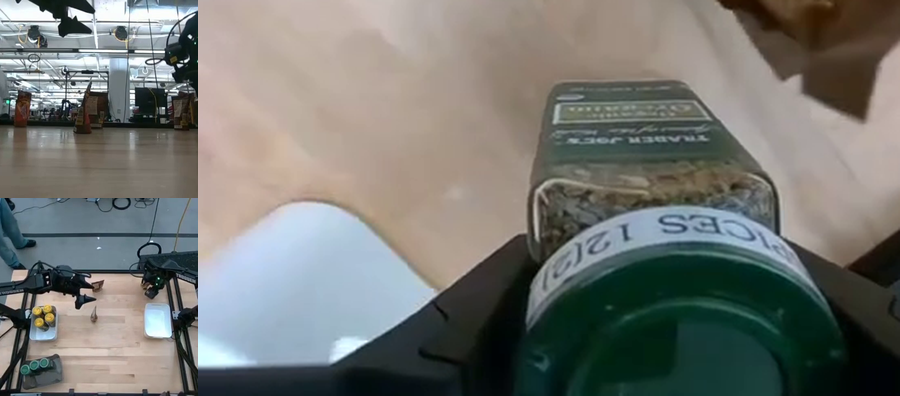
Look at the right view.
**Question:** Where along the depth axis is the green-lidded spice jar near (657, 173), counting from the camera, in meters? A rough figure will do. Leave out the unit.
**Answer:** 0.09

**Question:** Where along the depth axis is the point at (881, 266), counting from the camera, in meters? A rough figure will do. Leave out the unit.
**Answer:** 0.20

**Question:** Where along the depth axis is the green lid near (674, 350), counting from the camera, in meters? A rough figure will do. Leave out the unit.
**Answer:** 0.07

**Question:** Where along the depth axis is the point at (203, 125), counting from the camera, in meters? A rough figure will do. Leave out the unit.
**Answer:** 0.18

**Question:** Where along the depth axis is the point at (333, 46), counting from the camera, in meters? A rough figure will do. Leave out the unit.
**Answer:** 0.17

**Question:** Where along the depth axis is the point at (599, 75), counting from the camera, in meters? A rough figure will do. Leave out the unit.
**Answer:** 0.17

